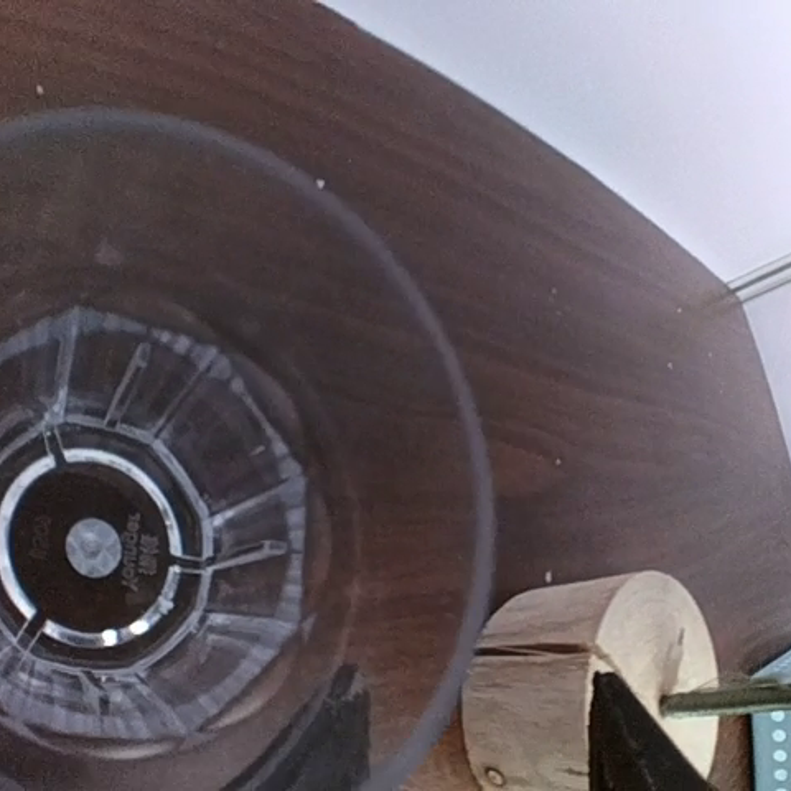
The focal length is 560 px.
Which side of the fingers is the stump seen at <636, 627> on, and how far over?
(A) right by 4.9 centimetres (B) left by 4.9 centimetres
(A) right by 4.9 centimetres

I need the approach-axis distance from the fingertips to the stump seen at <636, 627>.
(A) 3.9 centimetres (B) 1.7 centimetres (C) 2.6 centimetres (D) 5.7 centimetres
(D) 5.7 centimetres

